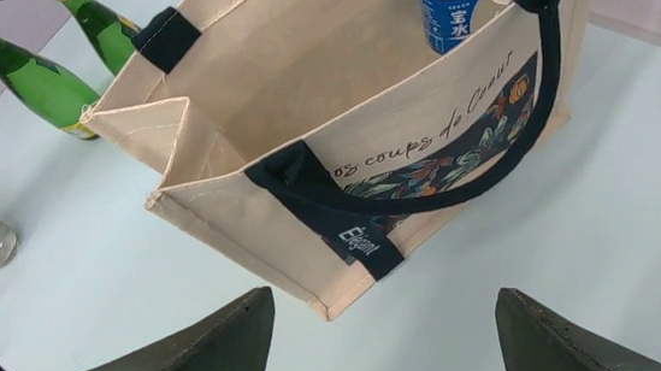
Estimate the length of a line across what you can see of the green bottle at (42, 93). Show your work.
Physical span ≈ 6.2 cm
Endpoints: (32, 109), (61, 66)
Span in pixels = sqrt((61 - 32)^2 + (109 - 66)^2) = 52 px
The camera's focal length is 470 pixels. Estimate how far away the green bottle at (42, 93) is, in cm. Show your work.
Depth = focal length * physical span / span in pixels = 470 * 6.2 / 52 = 56.0 cm
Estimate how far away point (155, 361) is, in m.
0.087
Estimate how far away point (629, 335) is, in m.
0.417
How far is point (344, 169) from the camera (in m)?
0.321
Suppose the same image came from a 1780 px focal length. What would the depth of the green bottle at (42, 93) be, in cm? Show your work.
Depth = focal length * physical span / span in pixels = 1780 * 6.2 / 52 = 212.2 cm
